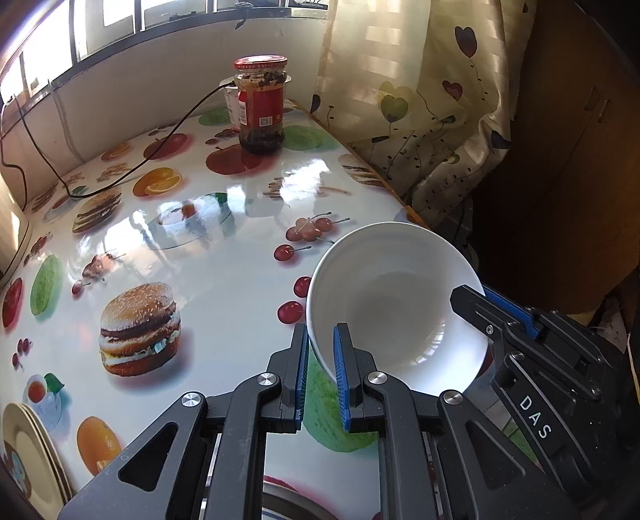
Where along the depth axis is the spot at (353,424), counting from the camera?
Its depth is about 0.065 m.

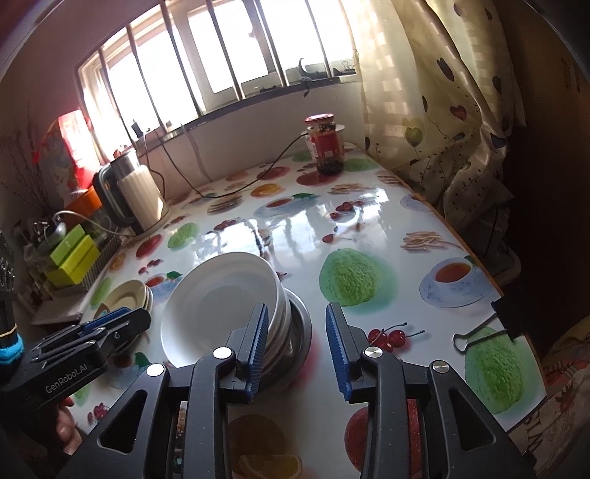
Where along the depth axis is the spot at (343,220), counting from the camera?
Its depth is about 0.350 m.

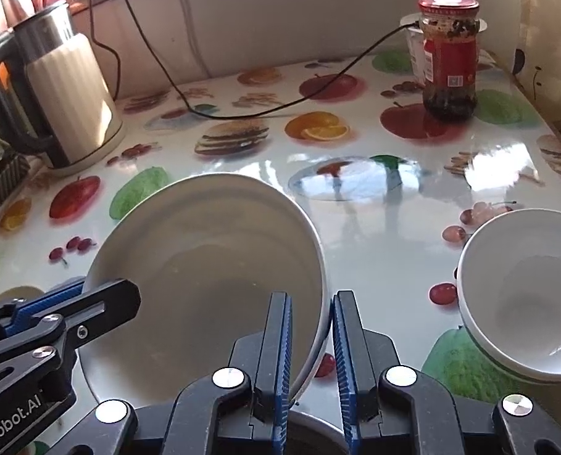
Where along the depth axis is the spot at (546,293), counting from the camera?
Its depth is about 0.197 m.

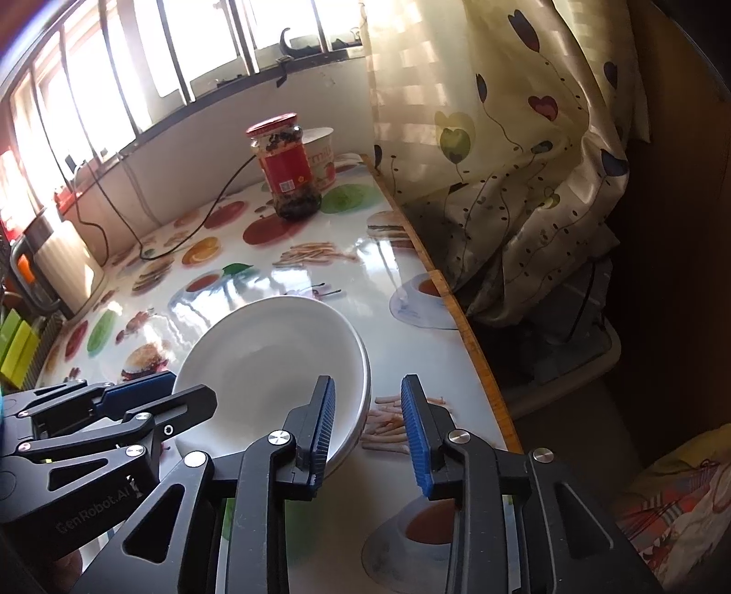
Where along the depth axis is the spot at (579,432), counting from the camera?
Its depth is about 0.450 m.

